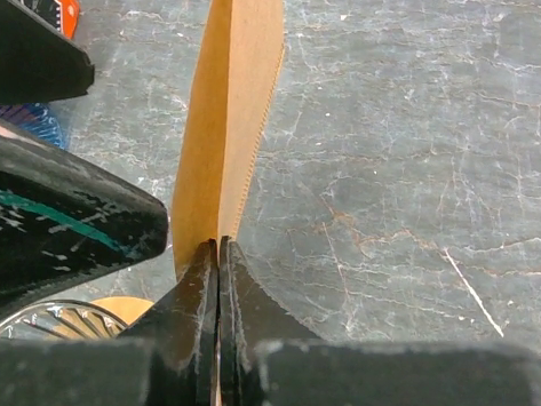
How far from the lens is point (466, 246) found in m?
0.372

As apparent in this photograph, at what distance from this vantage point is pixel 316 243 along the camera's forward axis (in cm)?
38.3

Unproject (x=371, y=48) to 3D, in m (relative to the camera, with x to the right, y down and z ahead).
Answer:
(0.085, -0.132, 0.429)

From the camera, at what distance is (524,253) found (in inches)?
14.45

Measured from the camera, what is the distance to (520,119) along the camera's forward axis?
0.397m

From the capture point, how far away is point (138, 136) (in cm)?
42.6

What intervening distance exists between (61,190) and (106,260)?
0.87 inches

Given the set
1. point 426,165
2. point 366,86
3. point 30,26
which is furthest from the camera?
point 366,86

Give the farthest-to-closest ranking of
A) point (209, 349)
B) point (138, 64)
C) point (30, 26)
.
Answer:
1. point (138, 64)
2. point (30, 26)
3. point (209, 349)

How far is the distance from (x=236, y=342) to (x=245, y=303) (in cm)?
1.9

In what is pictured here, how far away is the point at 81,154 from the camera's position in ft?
1.397

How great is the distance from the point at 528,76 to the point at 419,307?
0.206 meters

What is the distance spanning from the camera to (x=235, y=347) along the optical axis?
0.074 metres

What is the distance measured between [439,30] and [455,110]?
76 millimetres

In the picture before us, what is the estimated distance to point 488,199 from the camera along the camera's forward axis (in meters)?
0.381

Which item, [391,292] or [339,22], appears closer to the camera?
[391,292]

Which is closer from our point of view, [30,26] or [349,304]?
[30,26]

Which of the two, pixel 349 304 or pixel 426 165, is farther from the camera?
pixel 426 165

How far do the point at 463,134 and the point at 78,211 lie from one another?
1.206ft

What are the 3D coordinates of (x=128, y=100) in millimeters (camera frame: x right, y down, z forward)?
(-129, -94, 438)

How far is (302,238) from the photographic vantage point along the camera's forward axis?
15.14 inches

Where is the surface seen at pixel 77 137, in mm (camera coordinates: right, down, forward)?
(-175, -59, 432)

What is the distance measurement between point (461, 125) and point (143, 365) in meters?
0.405
